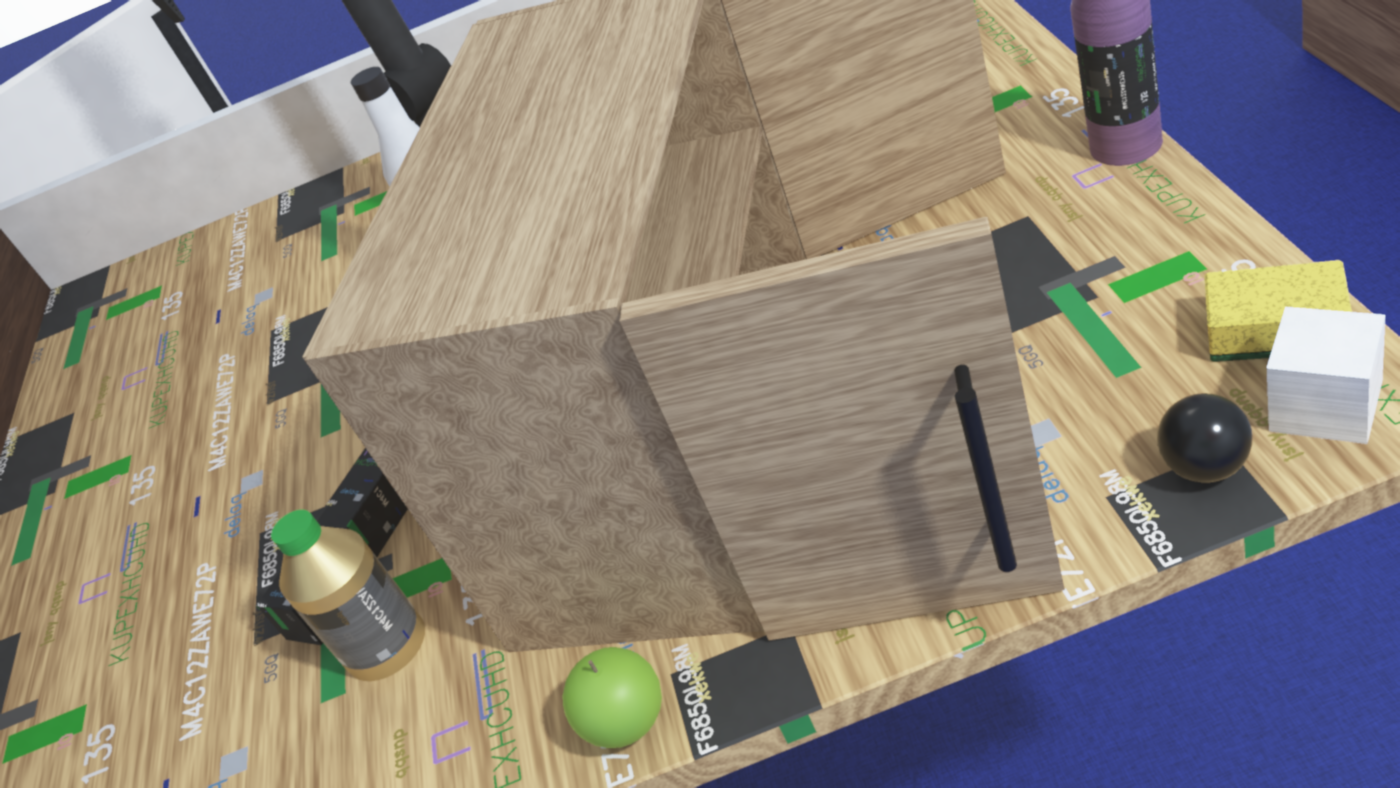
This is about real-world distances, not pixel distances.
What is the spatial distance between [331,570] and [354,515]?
0.135 m

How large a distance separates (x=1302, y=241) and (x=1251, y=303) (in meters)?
1.290

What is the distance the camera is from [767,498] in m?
0.750

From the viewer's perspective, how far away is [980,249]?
625 millimetres

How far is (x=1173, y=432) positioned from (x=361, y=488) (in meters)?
0.608

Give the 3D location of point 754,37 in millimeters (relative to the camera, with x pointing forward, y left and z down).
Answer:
(989, -42, -274)

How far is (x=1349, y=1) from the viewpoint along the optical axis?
217.5cm

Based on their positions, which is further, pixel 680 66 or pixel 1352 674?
pixel 1352 674

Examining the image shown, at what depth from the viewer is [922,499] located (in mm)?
747

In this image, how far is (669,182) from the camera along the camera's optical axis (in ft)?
3.326

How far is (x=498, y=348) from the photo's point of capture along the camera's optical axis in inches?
27.62

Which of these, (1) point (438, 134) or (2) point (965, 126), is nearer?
(1) point (438, 134)

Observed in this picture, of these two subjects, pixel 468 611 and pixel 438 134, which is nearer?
pixel 438 134

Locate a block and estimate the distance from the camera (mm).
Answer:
(1325, 374), 786 mm

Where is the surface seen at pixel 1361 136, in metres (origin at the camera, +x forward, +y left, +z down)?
(2.155, -1.109, -0.432)

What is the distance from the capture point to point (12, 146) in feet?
6.160

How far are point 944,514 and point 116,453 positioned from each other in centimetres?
87.3

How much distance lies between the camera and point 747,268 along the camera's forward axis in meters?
1.135

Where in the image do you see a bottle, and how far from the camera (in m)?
(347,597), 0.878 m
